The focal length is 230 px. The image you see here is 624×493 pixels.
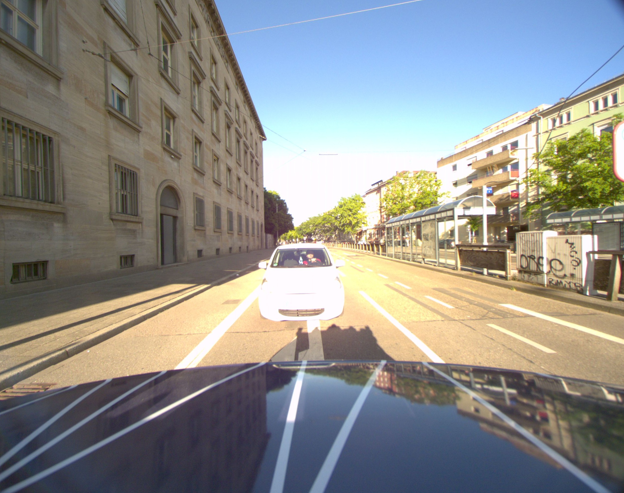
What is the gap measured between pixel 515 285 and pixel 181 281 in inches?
451

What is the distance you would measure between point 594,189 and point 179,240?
3101 cm

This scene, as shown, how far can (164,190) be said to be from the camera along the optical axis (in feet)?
40.9

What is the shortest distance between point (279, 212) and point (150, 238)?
42686 mm

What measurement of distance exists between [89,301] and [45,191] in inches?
139

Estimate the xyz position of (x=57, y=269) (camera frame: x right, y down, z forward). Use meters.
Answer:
(-7.61, 0.69, 6.75)

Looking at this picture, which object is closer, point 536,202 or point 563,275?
point 563,275

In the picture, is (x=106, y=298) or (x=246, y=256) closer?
(x=106, y=298)

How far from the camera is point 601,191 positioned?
61.8 feet

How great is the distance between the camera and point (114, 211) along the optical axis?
8.97 m

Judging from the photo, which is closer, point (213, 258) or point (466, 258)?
point (466, 258)

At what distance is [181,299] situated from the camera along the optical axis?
6732mm

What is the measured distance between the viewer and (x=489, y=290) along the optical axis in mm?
7158

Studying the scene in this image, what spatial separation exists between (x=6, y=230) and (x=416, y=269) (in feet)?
47.4

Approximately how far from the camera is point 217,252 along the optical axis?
19.4m

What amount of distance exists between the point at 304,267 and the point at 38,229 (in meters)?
7.51

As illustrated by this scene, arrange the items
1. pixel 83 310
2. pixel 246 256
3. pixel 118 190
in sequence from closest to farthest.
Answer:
1. pixel 83 310
2. pixel 118 190
3. pixel 246 256

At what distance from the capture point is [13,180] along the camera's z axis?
18.9ft

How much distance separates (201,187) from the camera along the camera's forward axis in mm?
16428

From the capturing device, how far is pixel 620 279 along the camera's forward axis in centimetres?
481

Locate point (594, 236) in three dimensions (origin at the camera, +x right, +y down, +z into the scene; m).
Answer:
(17.21, -0.60, 14.83)

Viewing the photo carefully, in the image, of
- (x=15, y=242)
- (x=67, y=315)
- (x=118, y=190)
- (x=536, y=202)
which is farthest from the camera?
(x=536, y=202)

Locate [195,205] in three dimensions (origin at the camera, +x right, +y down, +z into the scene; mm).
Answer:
(-7845, -2733, 15323)
